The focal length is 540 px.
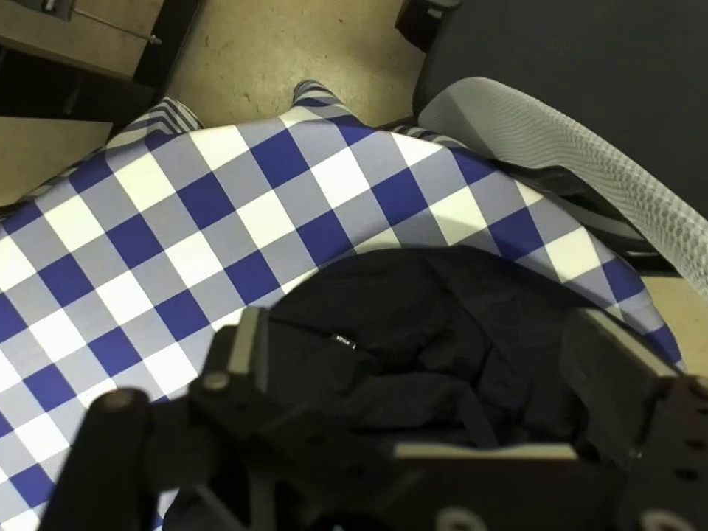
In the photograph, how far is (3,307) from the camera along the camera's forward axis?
0.514 m

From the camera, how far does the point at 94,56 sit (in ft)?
3.792

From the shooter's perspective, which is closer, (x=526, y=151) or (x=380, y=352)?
(x=526, y=151)

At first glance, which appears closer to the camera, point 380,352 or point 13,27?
point 380,352

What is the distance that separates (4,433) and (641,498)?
0.640m

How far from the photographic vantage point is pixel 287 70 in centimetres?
126.7

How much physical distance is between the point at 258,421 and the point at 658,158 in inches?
33.90

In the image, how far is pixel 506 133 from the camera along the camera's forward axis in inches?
19.63

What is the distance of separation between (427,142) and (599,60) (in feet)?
1.355

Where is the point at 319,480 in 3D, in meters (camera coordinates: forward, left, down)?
(0.083, 0.005, 0.033)

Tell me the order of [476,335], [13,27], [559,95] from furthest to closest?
[13,27] → [559,95] → [476,335]

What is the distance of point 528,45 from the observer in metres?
0.764

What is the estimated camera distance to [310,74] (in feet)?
4.193

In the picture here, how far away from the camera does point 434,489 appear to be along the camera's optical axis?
8.1 cm

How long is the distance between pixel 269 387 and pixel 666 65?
0.692 m

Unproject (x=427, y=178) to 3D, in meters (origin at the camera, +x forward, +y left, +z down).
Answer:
(0.516, -0.068, -0.082)

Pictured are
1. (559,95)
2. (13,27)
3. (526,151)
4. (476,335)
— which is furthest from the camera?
(13,27)

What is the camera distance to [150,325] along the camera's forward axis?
1.753 feet

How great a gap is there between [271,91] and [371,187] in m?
0.861

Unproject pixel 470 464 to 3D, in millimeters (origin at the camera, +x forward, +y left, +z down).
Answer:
(97, -20, 35)

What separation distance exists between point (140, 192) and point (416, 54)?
96.9cm

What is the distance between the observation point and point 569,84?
2.556 ft

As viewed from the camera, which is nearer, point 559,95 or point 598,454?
point 598,454
